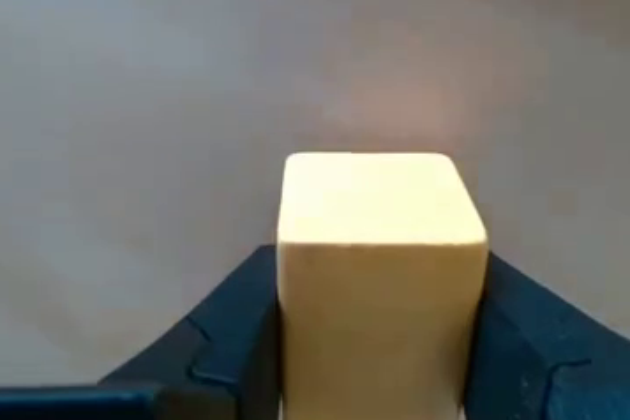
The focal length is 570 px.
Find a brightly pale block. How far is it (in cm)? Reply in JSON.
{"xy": [383, 235], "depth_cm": 7.7}
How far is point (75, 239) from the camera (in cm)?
14.2
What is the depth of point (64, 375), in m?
0.164
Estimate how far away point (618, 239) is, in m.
0.105
